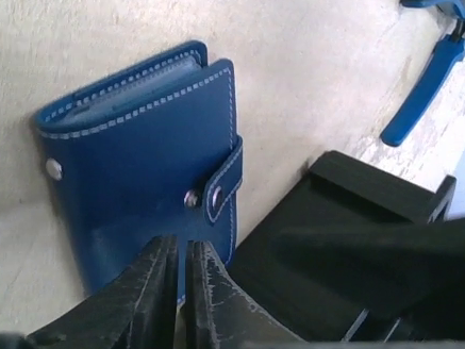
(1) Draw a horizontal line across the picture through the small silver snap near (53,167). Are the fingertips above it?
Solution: No.
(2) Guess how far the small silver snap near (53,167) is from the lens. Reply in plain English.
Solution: Estimated at 13.8 cm.
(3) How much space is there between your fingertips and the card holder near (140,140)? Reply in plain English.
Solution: Estimated at 3.7 cm.
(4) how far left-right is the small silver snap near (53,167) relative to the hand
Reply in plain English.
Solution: Something like 3.8 cm to the left.
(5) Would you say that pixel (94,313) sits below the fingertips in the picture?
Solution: Yes.
